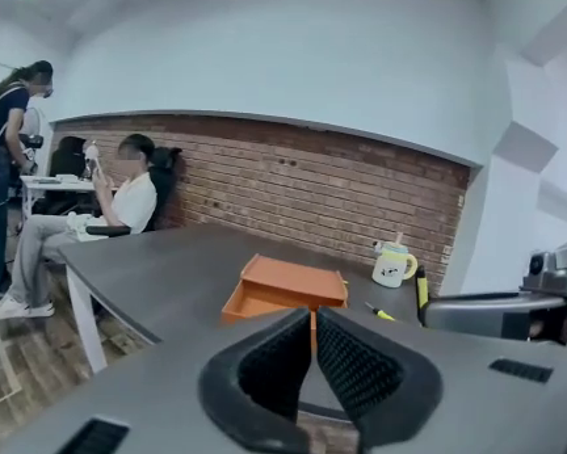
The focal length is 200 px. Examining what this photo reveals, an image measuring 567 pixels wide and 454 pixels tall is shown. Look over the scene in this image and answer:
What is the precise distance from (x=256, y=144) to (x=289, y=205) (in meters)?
0.429

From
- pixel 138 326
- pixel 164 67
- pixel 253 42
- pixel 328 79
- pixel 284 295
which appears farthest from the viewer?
pixel 164 67

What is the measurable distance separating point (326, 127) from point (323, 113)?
0.086m

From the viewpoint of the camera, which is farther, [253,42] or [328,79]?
[253,42]

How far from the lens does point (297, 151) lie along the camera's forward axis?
1.099 m

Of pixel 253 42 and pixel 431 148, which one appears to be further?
pixel 253 42

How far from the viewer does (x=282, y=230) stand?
117.3 centimetres

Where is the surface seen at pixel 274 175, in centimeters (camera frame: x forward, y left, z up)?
(115.0, 5.4, 30.7)

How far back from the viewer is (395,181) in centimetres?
97.5

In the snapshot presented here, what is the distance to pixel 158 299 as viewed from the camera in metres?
0.383

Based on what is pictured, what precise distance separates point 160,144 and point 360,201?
150.5 centimetres

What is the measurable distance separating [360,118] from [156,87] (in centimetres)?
150.9

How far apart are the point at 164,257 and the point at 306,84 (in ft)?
3.462

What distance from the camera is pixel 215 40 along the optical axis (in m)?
1.036

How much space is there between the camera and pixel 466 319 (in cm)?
9.8

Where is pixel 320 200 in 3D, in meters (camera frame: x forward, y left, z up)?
(1.096, -0.211, 0.153)

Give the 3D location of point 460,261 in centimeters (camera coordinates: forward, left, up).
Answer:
(83.3, -95.8, -21.1)

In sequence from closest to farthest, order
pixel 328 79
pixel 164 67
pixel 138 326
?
pixel 138 326 → pixel 328 79 → pixel 164 67

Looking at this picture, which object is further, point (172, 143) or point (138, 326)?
point (172, 143)

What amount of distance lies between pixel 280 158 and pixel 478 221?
1.160 meters

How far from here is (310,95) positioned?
0.924m

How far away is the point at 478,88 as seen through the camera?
0.646 metres

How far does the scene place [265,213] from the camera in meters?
1.189
